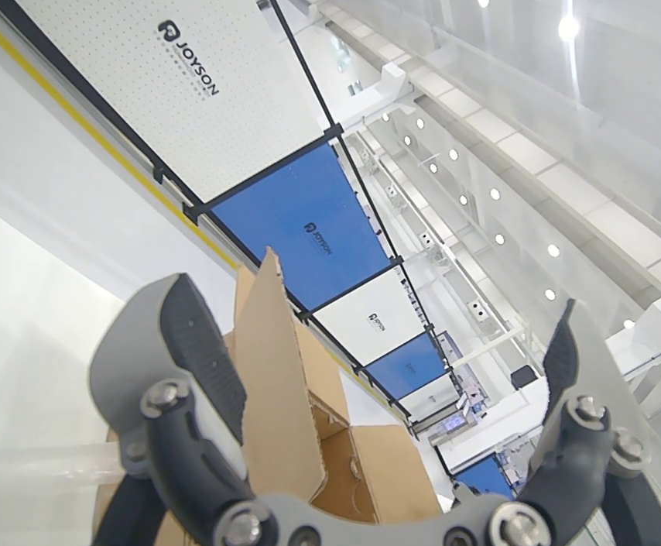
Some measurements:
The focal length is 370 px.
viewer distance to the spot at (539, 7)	4.75 m
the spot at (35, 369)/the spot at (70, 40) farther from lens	the spot at (70, 40)
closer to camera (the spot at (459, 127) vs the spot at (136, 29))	the spot at (136, 29)
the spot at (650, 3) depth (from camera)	3.42 m
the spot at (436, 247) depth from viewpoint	7.53 m
